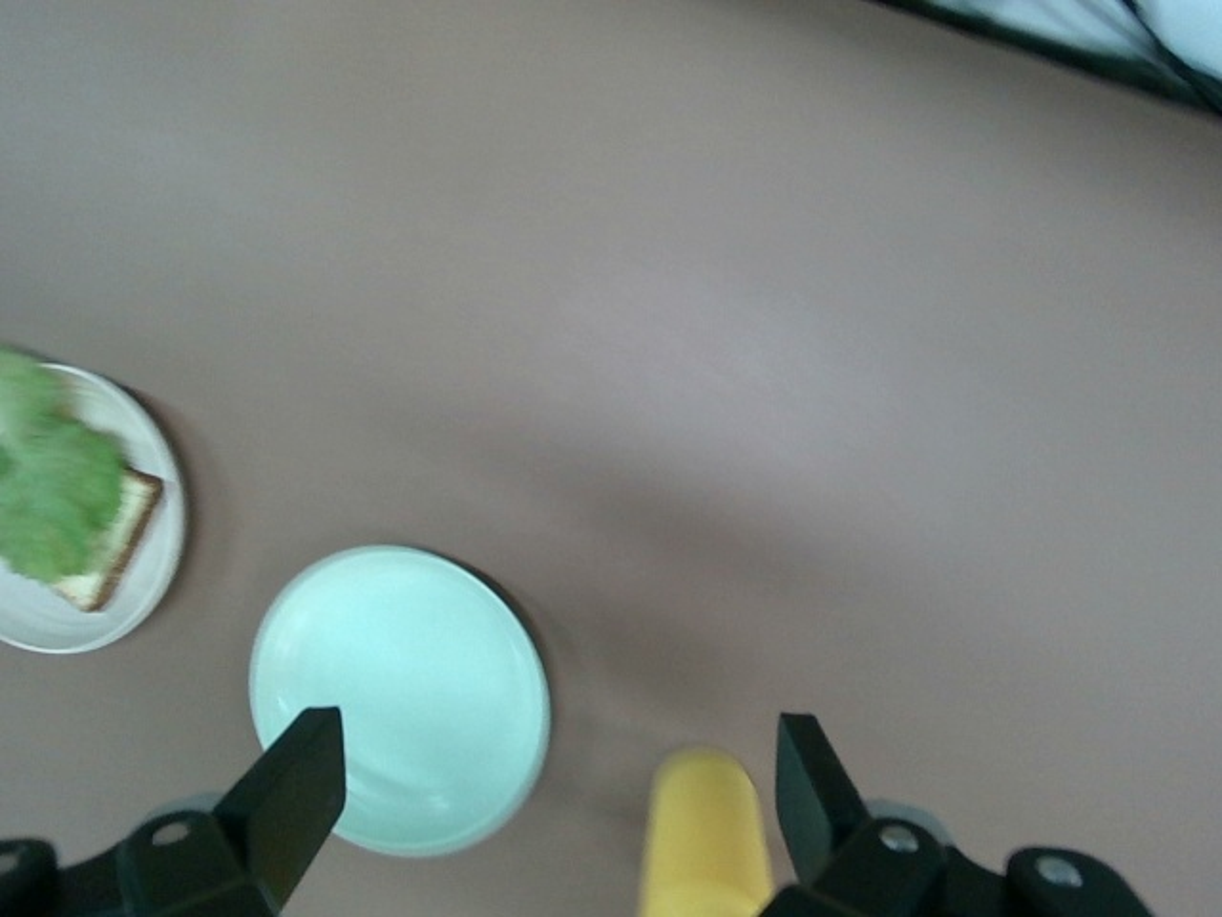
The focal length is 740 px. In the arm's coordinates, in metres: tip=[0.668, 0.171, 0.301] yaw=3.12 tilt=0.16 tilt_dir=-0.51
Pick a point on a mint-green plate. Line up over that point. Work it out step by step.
Mint-green plate: at (388, 635)
Going straight down, the gripper lands at: (664, 537)
Gap right in the picture ≈ -0.181 m
Gap up in the picture ≈ -0.066 m
Picture right, in the arm's axes = (cos(yaw), sin(yaw)) = (cos(3.12), sin(3.12)) = (-1.000, 0.022)
Picture up, in the arm's axes = (-sin(yaw), cos(yaw)) = (-0.022, -1.000)
Move = gap right × picture right + gap up × picture up = -0.181 × (-1.000, 0.022) + (-0.066) × (-0.022, -1.000) = (0.182, 0.062) m
Goal = tip + move = (0.668, 0.171) + (0.182, 0.062) = (0.850, 0.233) m
Distance to move = √(0.182² + 0.062²) = 0.192 m
Lined up to begin with (within 0.02 m)? 0.192 ≥ 0.02, so no
